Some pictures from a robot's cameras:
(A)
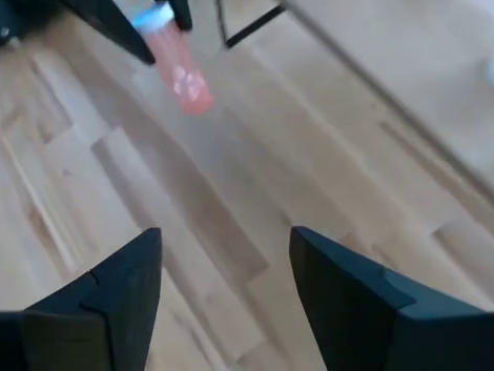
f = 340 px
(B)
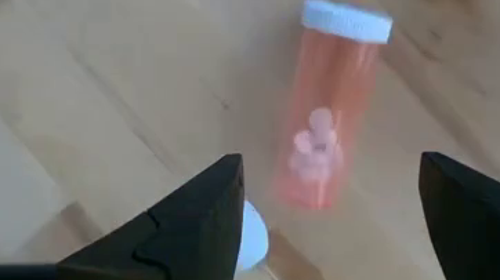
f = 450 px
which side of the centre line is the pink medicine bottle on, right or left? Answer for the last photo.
right
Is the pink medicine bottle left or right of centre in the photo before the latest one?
left
